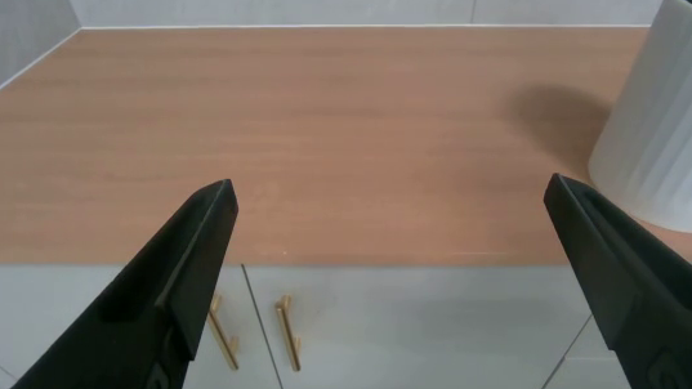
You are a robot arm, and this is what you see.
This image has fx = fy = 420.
> If you measured from the camera, how much farther would the spot at pixel (585, 132) be than the spot at pixel (614, 123)? Round it. Answer in a sentence.
The distance from the camera to the spot at pixel (585, 132) minus the distance to the spot at pixel (614, 123) comes out to 11 cm.
> In this photo, does the spot at pixel (639, 102) lie less than 85 cm from the point the shot was taken from? Write 1 for yes and 0 for no.
1
> Is the spot at pixel (0, 244) more distant from the camera than 60 cm? Write 1 for yes and 0 for no.
0
> The spot at pixel (425, 106) vs the spot at pixel (490, 323), which is nearer the lens? Answer in a sentence.
Comparing how far the spot at pixel (425, 106) and the spot at pixel (490, 323) are from the camera, the nearer is the spot at pixel (490, 323).
> At what distance from the camera does the spot at pixel (200, 53) appear? Round it. Answer in a sentence.
The range from the camera to the spot at pixel (200, 53) is 72 cm.
